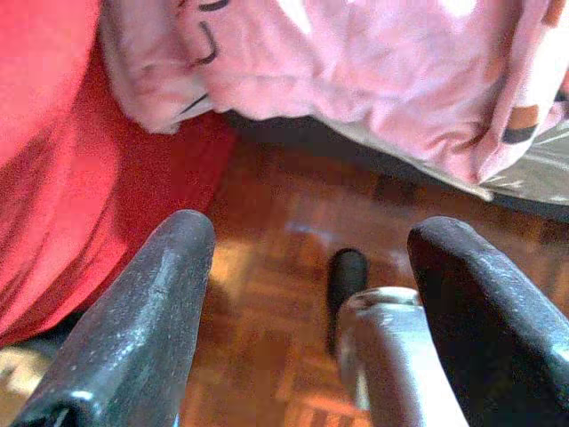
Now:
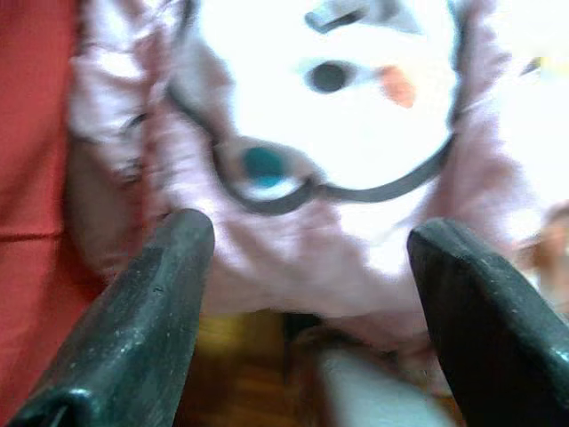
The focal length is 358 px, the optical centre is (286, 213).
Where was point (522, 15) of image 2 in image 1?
out of view
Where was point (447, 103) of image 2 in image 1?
out of view
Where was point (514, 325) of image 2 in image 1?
on the gripper
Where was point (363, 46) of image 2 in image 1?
out of view
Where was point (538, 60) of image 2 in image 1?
out of view
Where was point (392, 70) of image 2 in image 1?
out of view
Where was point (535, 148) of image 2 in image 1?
out of view
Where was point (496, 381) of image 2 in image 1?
on the gripper
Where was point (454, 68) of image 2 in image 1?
out of view
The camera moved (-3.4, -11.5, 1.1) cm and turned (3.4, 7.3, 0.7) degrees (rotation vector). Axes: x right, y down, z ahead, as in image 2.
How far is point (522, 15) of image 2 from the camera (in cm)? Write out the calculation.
In image 1: out of view, so can't triangulate
Depth ≈ 19.4 cm
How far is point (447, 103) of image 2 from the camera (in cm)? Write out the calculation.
In image 1: out of view, so can't triangulate
Depth ≈ 19.4 cm
